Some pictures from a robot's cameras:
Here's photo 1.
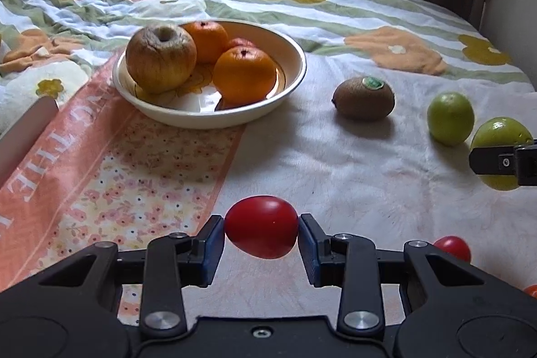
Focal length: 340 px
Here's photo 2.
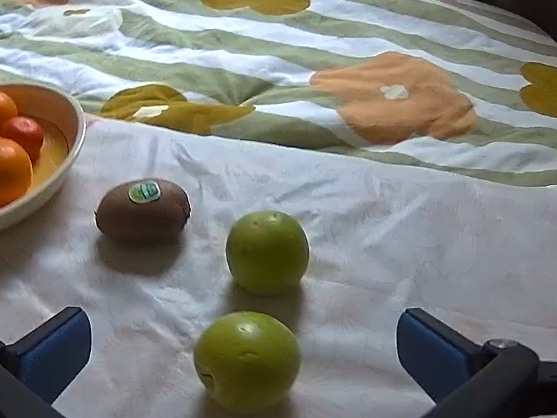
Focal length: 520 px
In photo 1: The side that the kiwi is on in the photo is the right.
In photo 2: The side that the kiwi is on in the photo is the left.
